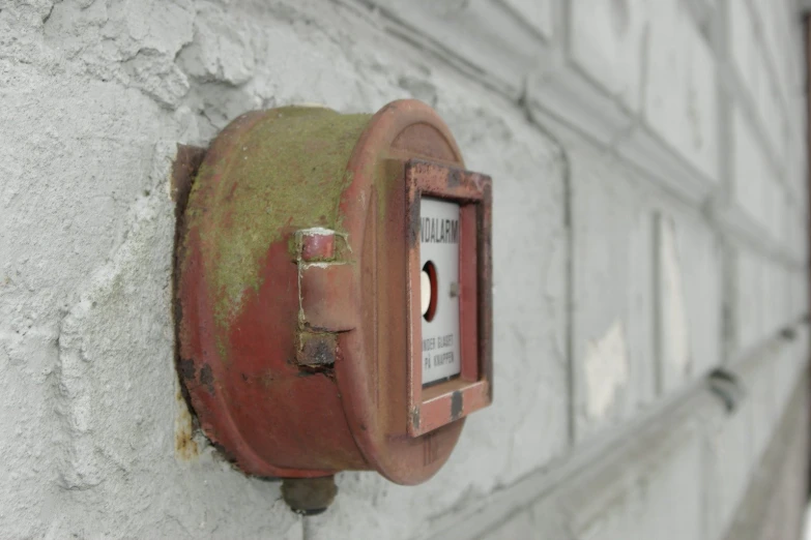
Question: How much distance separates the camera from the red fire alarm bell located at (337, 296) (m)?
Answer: Estimated at 0.436 m.

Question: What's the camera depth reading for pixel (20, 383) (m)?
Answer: Maybe 0.408 m.

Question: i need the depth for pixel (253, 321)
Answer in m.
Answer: Maybe 0.452 m.

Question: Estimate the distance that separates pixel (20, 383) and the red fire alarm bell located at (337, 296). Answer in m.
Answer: I get 0.119 m.

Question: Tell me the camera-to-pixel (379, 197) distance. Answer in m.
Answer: It's about 0.463 m away.

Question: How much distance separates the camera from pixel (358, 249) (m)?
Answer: Around 0.445 m.

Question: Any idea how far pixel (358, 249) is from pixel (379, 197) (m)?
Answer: Around 0.029 m, point to point.

